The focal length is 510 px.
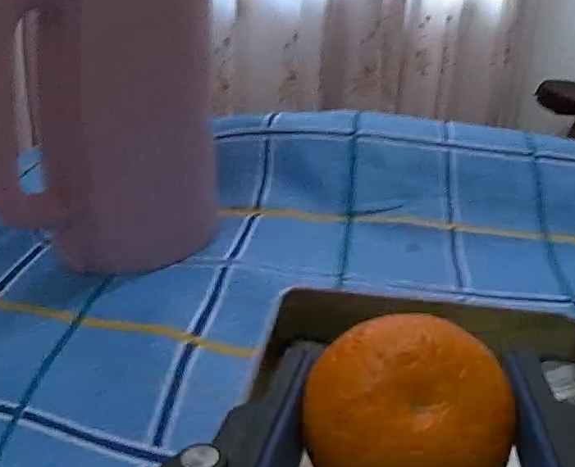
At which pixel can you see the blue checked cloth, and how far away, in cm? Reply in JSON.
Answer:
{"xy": [505, 216], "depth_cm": 37.5}

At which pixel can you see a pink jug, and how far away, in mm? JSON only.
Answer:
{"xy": [103, 102], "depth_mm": 287}

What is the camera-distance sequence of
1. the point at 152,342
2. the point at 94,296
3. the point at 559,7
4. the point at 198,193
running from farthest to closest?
the point at 559,7
the point at 198,193
the point at 94,296
the point at 152,342

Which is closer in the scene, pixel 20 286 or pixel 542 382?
pixel 542 382

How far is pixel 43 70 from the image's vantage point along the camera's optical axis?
0.903 ft

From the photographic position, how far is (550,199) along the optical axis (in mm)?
373

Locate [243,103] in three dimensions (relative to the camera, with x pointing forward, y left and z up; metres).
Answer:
(1.224, 0.118, 0.320)

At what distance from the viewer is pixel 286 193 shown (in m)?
0.416

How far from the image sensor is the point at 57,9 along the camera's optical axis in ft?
0.826

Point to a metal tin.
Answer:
(423, 310)

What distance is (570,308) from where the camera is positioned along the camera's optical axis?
0.288 meters

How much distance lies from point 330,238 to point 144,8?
0.681 ft

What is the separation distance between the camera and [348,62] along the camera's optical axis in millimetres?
1370

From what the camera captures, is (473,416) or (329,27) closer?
(473,416)

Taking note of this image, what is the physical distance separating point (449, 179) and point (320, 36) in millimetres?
1006

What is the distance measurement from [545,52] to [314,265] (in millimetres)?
2467

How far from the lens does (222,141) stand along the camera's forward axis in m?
0.448

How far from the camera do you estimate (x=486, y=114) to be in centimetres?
210.6

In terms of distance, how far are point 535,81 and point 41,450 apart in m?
2.663

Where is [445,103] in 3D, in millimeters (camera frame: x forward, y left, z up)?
(1874, -613, 522)
